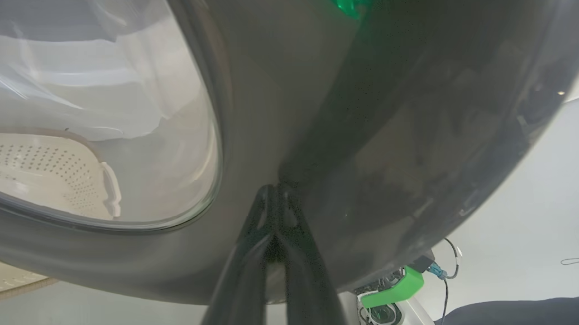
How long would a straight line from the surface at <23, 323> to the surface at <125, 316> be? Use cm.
~15.4 centimeters
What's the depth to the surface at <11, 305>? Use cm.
~40.6 centimeters
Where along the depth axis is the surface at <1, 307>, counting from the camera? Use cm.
~39.8 centimeters
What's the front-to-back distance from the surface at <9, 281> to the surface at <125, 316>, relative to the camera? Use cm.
~9.3 centimeters
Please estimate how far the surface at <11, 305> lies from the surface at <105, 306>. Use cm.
~13.8 centimeters
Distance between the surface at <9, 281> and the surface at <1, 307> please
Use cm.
~3.9 centimeters
